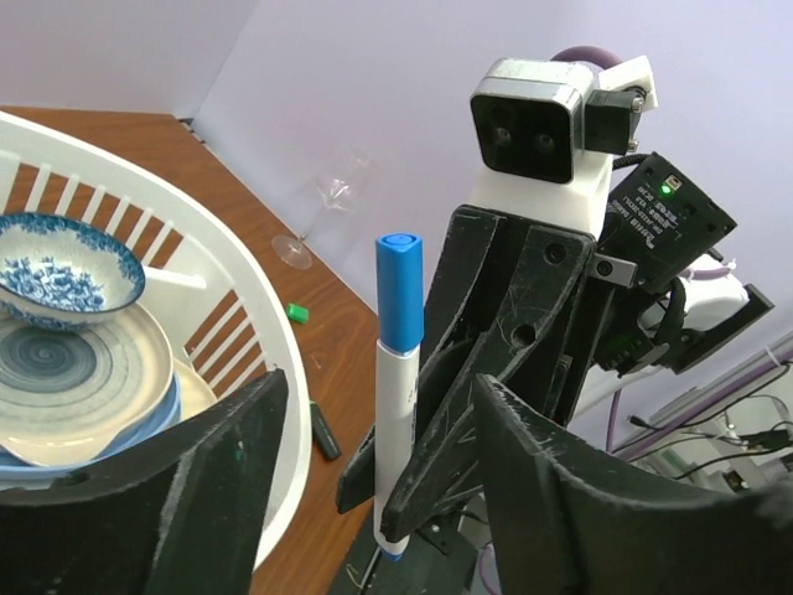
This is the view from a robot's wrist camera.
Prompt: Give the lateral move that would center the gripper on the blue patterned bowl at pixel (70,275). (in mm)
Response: Left 291 millimetres

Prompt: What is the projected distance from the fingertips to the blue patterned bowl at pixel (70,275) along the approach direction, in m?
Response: 0.225 metres

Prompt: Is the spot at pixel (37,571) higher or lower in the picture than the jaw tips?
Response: Lower

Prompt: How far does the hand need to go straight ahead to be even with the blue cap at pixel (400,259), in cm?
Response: 0.7 centimetres

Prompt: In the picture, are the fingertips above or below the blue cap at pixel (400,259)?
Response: Below

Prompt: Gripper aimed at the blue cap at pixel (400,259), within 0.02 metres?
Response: No

